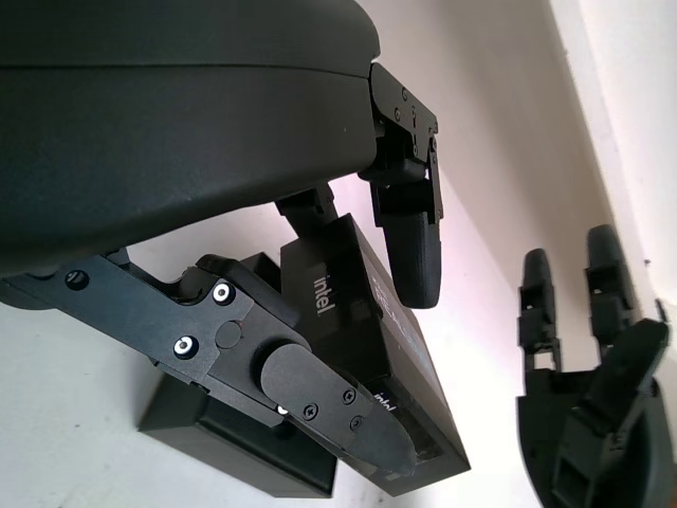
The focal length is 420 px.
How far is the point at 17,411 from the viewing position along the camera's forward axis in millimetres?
136

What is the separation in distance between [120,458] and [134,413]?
1.7 cm

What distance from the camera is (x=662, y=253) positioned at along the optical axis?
731 mm

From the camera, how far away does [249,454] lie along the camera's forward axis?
158mm

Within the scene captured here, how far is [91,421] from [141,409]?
0.059 feet

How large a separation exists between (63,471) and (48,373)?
0.112ft

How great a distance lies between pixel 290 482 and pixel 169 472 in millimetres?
50

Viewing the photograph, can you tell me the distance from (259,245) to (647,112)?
0.590m

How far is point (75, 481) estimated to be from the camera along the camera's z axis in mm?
144

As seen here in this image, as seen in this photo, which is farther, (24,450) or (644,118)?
(644,118)

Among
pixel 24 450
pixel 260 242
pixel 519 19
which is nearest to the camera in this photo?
pixel 24 450

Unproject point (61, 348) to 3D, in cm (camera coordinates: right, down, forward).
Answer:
(-10.0, 3.5, 14.9)

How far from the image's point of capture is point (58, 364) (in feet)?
0.483

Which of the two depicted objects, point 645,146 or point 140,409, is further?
point 645,146

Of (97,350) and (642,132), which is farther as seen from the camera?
(642,132)

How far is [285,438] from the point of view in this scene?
17.0 centimetres

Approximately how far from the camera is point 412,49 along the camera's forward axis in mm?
530

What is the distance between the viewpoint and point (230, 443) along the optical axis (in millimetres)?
152

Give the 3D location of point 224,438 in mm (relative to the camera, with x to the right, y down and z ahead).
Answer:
(-41, 68, 150)

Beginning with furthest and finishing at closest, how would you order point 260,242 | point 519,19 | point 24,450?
point 519,19
point 260,242
point 24,450

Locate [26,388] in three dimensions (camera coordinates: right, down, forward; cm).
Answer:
(-10.5, 4.7, 13.9)

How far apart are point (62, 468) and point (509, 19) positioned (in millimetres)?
587

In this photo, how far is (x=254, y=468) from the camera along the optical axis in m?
0.172
